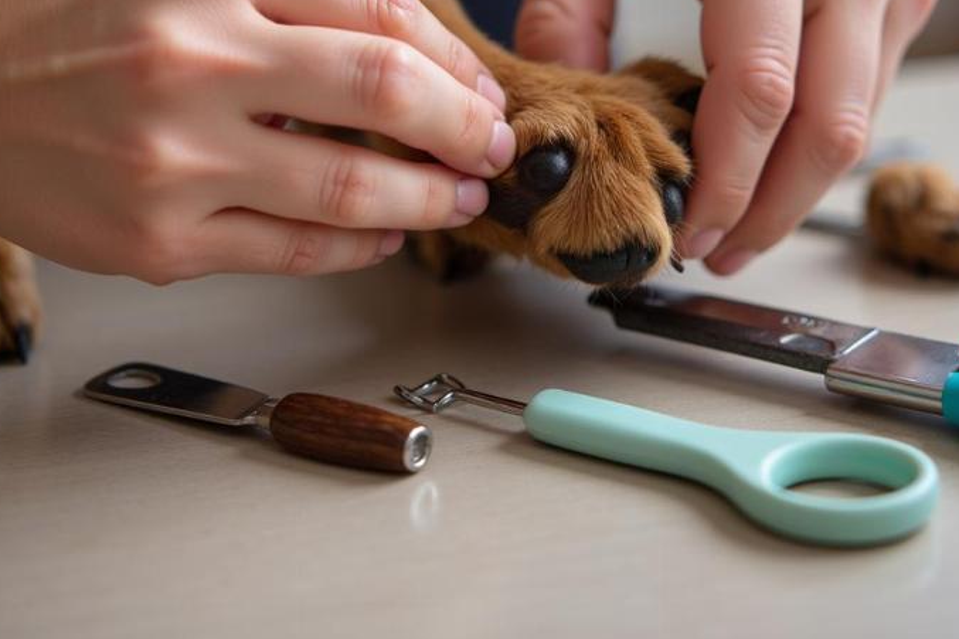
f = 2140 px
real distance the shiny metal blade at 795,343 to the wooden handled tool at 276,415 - 6 inches
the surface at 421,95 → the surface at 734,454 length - 5 inches
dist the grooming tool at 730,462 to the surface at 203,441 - 6 inches
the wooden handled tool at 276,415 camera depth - 24 inches
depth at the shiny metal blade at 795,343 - 25 inches
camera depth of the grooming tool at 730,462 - 23 inches
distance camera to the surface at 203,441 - 24 inches
